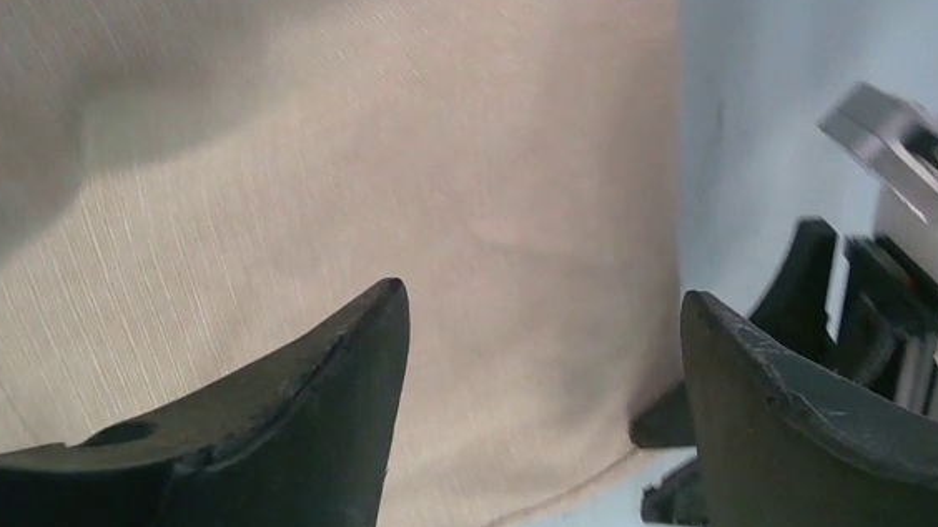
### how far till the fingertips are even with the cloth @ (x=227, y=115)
4.9 cm

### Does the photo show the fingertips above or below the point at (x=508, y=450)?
above

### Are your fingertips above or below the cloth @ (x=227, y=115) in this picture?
below

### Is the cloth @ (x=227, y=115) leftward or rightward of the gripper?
left

